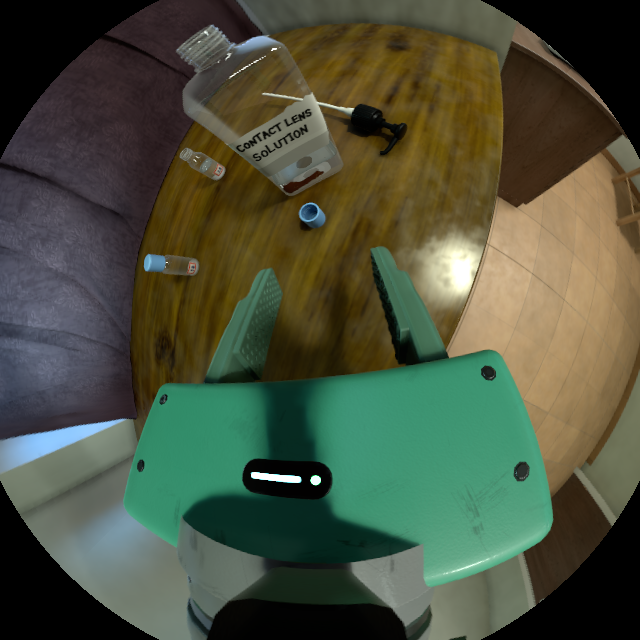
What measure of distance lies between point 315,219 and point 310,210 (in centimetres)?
2.5

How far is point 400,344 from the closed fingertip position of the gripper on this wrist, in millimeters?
84

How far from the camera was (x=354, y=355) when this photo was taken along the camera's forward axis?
238 millimetres

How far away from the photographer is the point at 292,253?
9.74 inches

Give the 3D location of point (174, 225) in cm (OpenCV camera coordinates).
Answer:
(-27.0, -17.5, 31.0)

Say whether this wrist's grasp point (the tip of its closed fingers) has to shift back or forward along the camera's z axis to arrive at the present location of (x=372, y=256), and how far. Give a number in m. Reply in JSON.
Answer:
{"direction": "back", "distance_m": 0.024}

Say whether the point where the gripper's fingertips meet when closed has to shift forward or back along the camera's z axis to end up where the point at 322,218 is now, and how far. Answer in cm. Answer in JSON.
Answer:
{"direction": "forward", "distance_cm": 8.0}

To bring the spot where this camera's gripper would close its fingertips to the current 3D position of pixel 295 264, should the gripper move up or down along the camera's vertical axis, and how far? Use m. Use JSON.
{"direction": "up", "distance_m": 0.029}

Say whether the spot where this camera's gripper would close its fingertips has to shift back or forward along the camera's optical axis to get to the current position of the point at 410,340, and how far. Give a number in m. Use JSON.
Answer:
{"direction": "back", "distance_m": 0.070}

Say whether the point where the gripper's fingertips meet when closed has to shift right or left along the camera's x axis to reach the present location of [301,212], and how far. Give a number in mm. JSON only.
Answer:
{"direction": "left", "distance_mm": 23}

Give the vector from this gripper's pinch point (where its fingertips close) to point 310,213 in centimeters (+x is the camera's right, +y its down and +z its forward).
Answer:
(-1.4, -8.9, 9.1)

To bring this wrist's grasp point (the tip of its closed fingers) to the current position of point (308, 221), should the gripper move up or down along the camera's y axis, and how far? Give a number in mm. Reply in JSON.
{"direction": "up", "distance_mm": 68}

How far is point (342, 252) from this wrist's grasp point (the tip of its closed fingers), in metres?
0.099

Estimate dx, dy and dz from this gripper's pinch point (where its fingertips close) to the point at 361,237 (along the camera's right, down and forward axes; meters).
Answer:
(0.043, -0.054, 0.080)

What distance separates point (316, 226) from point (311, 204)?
27mm

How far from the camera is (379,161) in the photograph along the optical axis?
20.3 centimetres

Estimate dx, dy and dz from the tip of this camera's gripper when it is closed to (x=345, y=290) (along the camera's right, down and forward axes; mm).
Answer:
(25, 4, 92)

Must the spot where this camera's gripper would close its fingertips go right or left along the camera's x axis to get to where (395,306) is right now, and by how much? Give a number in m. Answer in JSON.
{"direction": "right", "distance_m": 0.027}

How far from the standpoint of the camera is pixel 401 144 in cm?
19.1

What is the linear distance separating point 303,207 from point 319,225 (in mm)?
28
